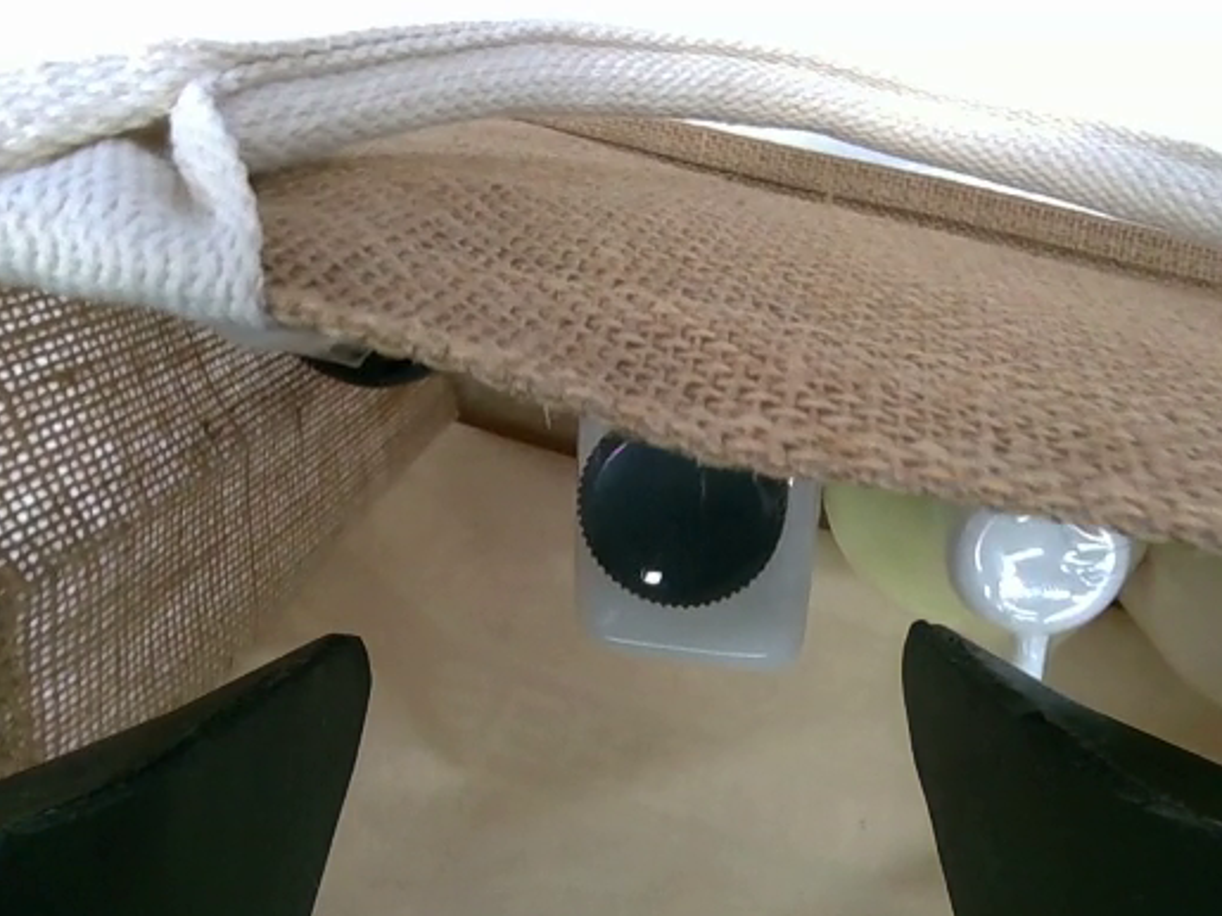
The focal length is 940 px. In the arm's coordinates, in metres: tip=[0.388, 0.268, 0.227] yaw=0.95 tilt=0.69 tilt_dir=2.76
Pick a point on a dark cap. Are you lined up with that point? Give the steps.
Dark cap: pixel (686, 542)
Where the gripper would land if it went straight down: (665, 605)
Gap right in the image ≈ 0.008 m
Gap up in the image ≈ 0.015 m
Image right, in the arm's axes = (cos(yaw), sin(yaw)) = (cos(0.95), sin(0.95)) = (0.582, 0.813)
Image up, in the arm's axes = (-sin(yaw), cos(yaw)) = (-0.813, 0.582)
Move = gap right × image right + gap up × image up = 0.008 × (0.582, 0.813) + 0.015 × (-0.813, 0.582) = (-0.008, 0.015) m
New position = tip + move = (0.388, 0.268) + (-0.008, 0.015) = (0.380, 0.283) m
Distance to move = √((-0.008)² + 0.015²) = 0.017 m
Lined up (within 0.02 m)? 0.017 < 0.02, so yes
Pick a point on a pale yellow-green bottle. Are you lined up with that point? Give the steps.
Pale yellow-green bottle: pixel (898, 551)
Where the gripper would land if it went straight down: (665, 605)
Gap right in the image ≈ 0.044 m
Gap up in the image ≈ 0.002 m
Image right, in the arm's axes = (cos(yaw), sin(yaw)) = (cos(0.95), sin(0.95)) = (0.582, 0.813)
Image up, in the arm's axes = (-sin(yaw), cos(yaw)) = (-0.813, 0.582)
Move = gap right × image right + gap up × image up = 0.044 × (0.582, 0.813) + 0.002 × (-0.813, 0.582) = (0.024, 0.037) m
New position = tip + move = (0.388, 0.268) + (0.024, 0.037) = (0.412, 0.305) m
Distance to move = √(0.024² + 0.037²) = 0.044 m
Lined up (within 0.02 m)? 0.044 ≥ 0.02, so no
